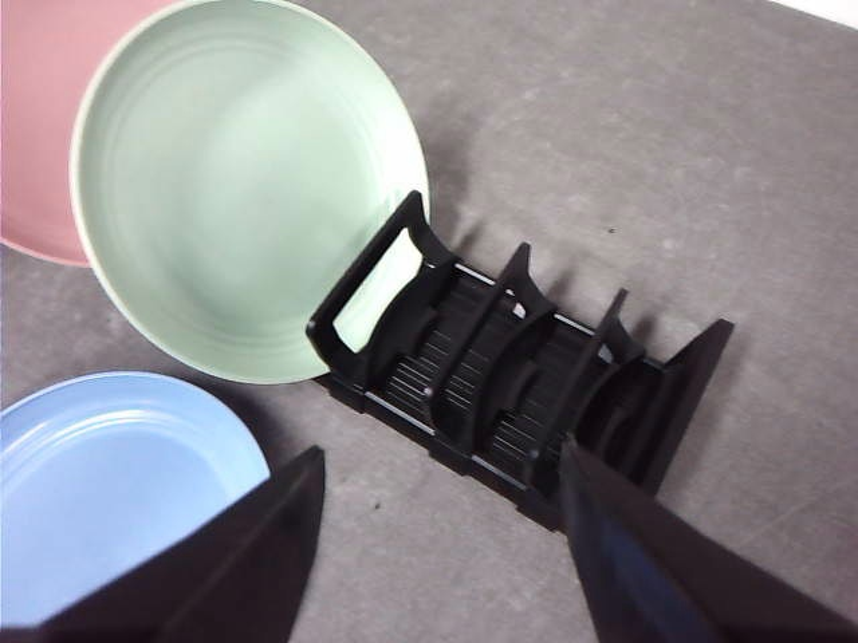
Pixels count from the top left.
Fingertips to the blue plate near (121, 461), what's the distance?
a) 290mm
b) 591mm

a

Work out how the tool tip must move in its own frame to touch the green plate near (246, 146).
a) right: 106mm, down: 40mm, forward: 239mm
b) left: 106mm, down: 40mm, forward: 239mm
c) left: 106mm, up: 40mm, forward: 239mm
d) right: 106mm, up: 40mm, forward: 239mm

c

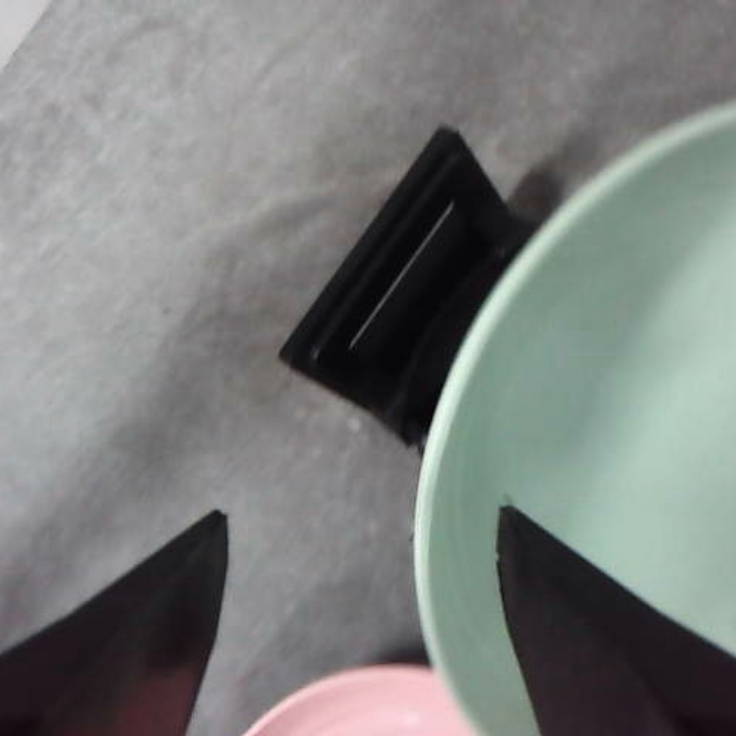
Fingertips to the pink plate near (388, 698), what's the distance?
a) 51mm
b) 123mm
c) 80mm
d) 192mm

d

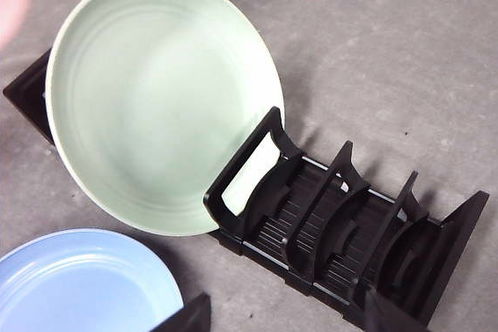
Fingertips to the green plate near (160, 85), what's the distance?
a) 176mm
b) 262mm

b

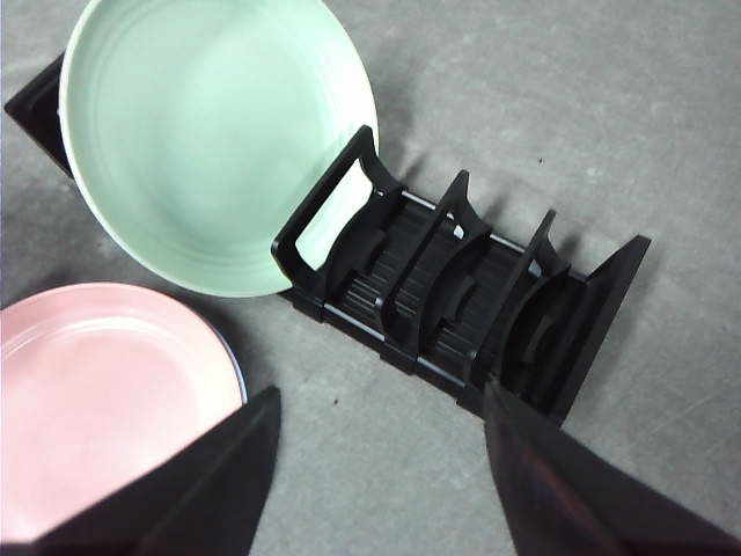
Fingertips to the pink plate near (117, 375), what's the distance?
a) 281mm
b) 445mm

a

